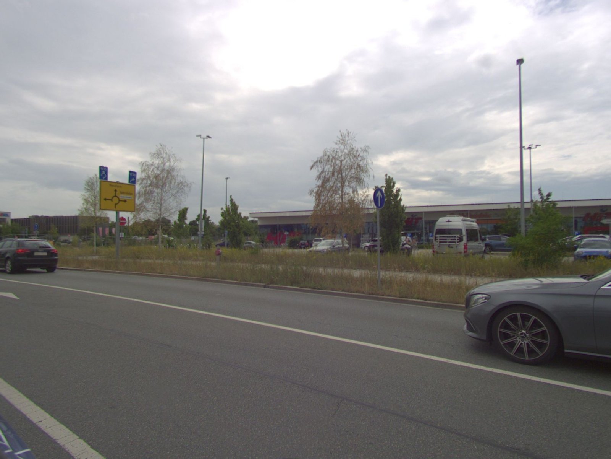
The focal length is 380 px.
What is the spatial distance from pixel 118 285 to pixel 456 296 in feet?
32.2

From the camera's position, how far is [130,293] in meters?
9.93

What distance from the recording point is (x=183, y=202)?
92.8ft

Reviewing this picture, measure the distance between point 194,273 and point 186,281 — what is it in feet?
2.02

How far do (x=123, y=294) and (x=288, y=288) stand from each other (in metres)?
4.39

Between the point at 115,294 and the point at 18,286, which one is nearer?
the point at 115,294

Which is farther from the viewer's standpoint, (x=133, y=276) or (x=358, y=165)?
(x=358, y=165)

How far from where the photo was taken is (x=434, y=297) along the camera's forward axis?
8695 mm

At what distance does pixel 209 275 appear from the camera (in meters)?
13.1

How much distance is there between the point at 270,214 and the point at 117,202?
2037 inches

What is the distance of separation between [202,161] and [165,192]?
797cm

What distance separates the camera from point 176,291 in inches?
411

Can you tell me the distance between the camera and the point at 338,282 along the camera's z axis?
37.4 feet

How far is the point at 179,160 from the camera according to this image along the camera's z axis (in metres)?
28.6

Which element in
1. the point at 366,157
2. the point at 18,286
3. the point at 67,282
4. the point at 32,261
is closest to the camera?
the point at 18,286

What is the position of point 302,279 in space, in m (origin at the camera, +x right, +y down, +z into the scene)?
(-0.10, 1.45, 11.47)

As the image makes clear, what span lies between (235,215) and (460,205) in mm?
39321

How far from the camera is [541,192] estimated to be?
31.8 meters

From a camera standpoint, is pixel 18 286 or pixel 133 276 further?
pixel 133 276

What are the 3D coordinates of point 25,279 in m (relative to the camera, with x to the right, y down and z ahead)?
(-9.92, 1.73, 13.22)

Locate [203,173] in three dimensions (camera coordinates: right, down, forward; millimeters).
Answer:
(-9074, -4808, 33600)

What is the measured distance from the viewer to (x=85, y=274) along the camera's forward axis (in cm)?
1588

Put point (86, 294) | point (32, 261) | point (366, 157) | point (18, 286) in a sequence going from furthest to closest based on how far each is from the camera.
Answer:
point (366, 157) → point (32, 261) → point (18, 286) → point (86, 294)
